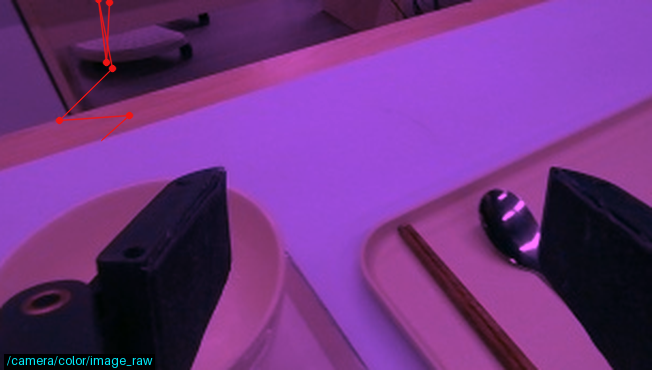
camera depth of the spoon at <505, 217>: 26.5 centimetres
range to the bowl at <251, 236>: 22.0 centimetres
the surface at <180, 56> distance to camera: 183.7 centimetres
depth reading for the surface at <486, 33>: 50.1 centimetres
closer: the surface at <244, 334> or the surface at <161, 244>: The surface at <161, 244>
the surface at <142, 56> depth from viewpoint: 172.7 centimetres
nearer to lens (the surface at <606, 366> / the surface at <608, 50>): The surface at <606, 366>
